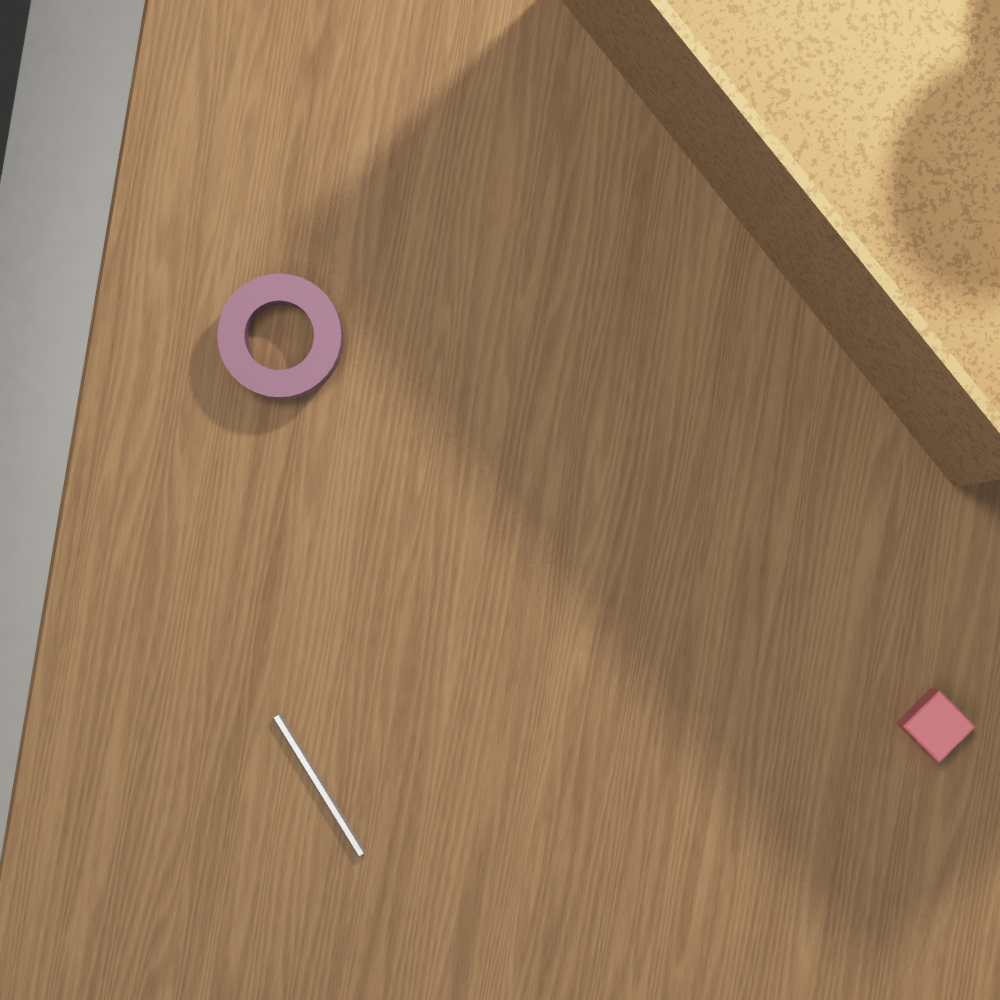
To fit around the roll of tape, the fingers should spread 5.8 cm.
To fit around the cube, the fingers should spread 2.6 cm.
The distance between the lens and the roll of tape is 113.1 cm.
